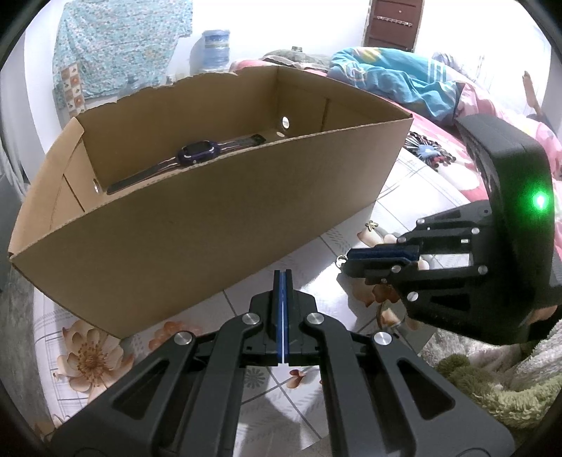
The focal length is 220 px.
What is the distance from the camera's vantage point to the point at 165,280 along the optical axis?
4.00 inches

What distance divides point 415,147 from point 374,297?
0.31 metres

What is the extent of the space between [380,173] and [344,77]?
0.64 meters

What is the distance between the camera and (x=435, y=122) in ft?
1.61

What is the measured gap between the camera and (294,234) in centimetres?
15.9

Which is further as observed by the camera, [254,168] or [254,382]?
[254,382]

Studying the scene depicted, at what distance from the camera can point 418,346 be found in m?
0.13

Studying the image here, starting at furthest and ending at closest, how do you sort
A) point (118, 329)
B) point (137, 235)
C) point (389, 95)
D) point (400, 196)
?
point (389, 95) → point (400, 196) → point (118, 329) → point (137, 235)

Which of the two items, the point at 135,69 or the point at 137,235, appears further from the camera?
the point at 135,69

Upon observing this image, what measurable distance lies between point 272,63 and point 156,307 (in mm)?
917

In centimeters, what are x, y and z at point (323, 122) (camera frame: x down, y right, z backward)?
(-12.9, 5.2, -25.1)

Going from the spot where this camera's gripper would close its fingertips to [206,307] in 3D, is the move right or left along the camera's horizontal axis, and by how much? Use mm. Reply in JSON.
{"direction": "left", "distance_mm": 56}

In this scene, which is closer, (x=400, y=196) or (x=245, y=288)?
(x=245, y=288)

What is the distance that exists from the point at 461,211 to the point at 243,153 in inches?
6.74

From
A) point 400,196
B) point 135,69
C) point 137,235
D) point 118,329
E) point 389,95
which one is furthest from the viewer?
point 135,69

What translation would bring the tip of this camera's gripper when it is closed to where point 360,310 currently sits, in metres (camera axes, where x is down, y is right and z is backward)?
(0.034, 0.061, -0.022)

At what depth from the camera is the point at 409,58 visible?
53.1 cm

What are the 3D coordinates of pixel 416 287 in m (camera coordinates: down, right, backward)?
(0.039, 0.082, -0.111)

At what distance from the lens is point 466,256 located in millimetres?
189

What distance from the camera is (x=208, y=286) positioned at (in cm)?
13.5

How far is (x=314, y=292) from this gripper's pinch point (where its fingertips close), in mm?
43

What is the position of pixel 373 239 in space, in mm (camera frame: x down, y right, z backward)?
(16, 90, -202)

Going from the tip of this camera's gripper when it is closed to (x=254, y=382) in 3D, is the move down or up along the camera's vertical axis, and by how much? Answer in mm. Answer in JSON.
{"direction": "down", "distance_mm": 69}

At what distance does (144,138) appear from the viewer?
0.22 metres

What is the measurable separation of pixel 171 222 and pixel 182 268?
36 millimetres

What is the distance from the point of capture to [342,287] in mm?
165
